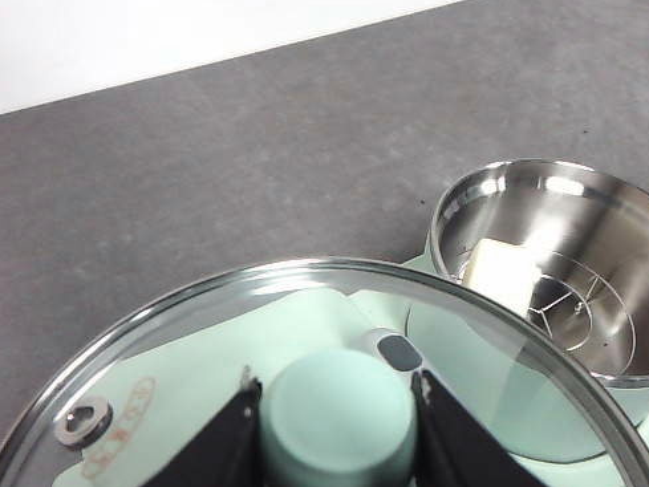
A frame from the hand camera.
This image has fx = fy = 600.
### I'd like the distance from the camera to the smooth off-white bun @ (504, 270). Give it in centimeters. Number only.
34.6

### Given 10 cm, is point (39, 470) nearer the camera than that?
no

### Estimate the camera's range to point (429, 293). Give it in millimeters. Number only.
184

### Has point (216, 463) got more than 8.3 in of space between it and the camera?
no

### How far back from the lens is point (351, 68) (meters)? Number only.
0.688

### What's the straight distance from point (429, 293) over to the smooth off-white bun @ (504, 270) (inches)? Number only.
7.0

